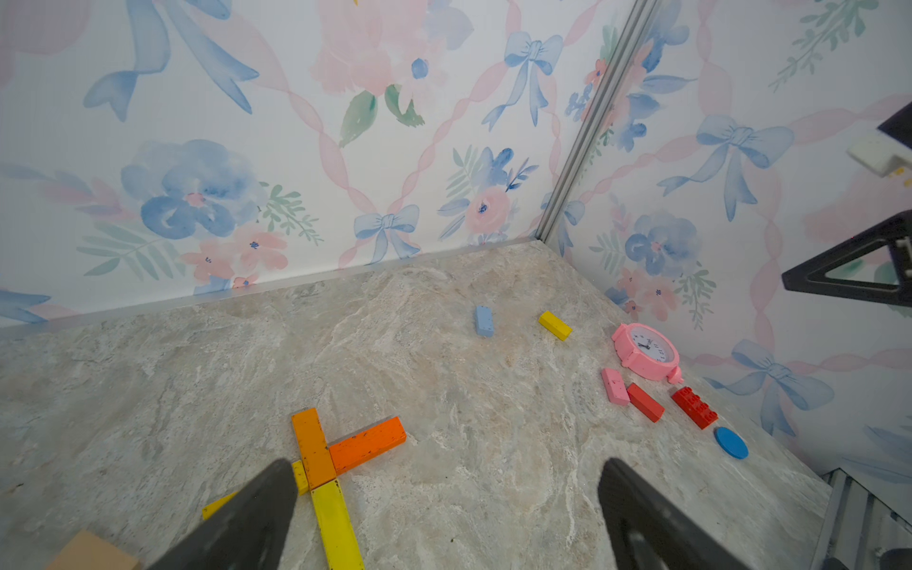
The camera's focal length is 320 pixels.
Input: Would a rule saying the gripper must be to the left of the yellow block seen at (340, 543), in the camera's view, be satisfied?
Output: no
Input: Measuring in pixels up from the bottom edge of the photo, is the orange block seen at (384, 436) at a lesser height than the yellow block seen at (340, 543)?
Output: no
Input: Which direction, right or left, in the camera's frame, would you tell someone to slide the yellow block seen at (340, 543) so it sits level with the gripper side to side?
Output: right
